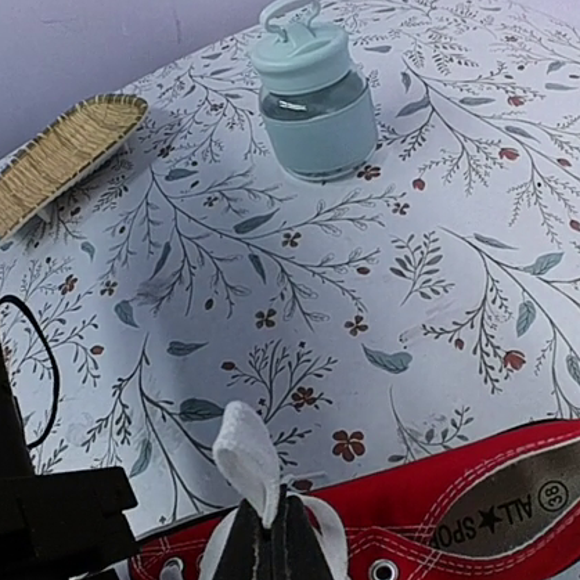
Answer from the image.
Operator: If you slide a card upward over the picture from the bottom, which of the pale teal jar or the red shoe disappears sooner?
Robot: the red shoe
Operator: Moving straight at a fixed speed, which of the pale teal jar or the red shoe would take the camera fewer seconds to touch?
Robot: the red shoe
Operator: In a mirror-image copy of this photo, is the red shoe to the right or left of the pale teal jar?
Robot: left
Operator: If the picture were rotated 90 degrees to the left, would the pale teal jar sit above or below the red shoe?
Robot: below
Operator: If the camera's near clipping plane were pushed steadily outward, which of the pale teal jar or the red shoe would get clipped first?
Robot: the red shoe
